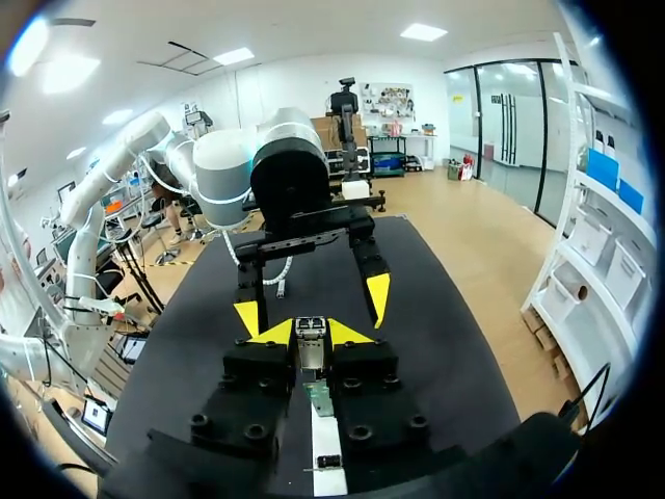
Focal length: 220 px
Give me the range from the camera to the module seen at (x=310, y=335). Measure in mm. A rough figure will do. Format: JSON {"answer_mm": 109}
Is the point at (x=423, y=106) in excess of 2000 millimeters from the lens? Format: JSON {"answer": true}
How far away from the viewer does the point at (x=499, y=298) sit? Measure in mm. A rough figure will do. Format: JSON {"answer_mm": 1107}
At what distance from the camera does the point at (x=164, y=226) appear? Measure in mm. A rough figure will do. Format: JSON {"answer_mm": 3163}
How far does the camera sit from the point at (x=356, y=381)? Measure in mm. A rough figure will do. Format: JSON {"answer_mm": 67}
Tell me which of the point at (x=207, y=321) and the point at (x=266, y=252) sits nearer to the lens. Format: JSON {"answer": "point at (x=266, y=252)"}
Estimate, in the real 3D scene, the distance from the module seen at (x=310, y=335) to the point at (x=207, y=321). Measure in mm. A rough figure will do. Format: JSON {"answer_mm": 395}
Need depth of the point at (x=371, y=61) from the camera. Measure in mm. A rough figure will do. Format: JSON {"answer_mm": 2982}
